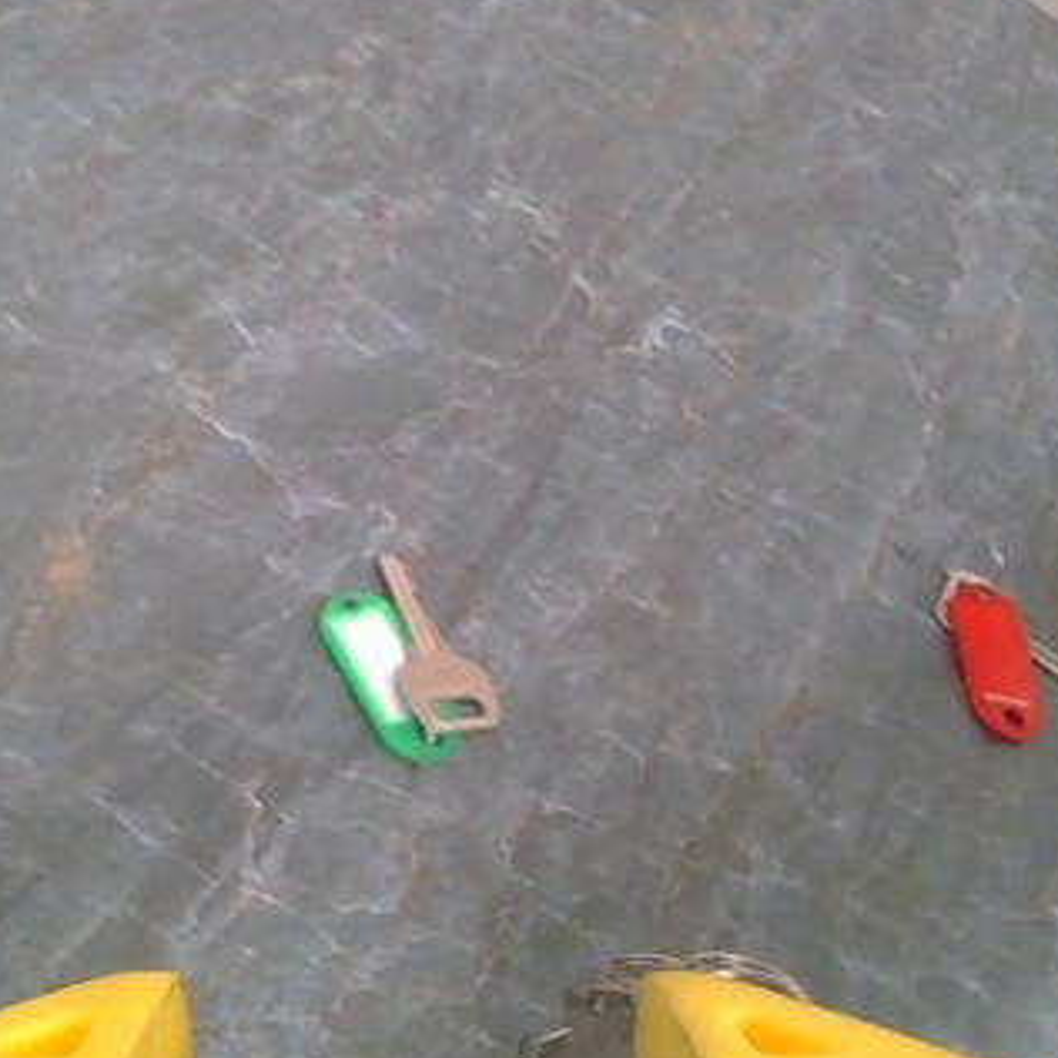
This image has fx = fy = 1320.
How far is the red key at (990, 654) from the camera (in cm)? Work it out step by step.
Actual size ≈ 4.1 cm
Opposite edges: (937, 599), (1044, 710)
Size in the image = √((1044 − 937)² + (710 − 599)²) = 154 px
Distance = focal length × actual size / size in the image = 1320 × 4.1 / 154 = 35.1 cm
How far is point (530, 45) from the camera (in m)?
0.503
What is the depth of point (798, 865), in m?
0.317
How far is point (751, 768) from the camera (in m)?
0.330
